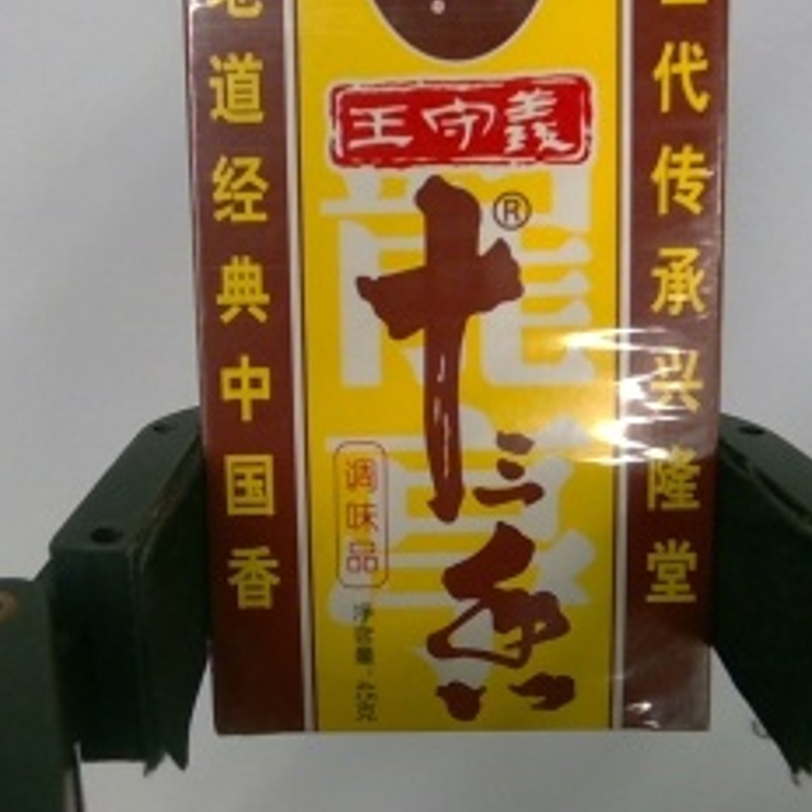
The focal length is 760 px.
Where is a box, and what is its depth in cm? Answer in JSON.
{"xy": [456, 145], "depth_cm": 7.2}
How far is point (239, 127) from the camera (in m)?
0.073
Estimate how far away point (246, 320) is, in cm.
7.5
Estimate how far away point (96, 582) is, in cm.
6.2
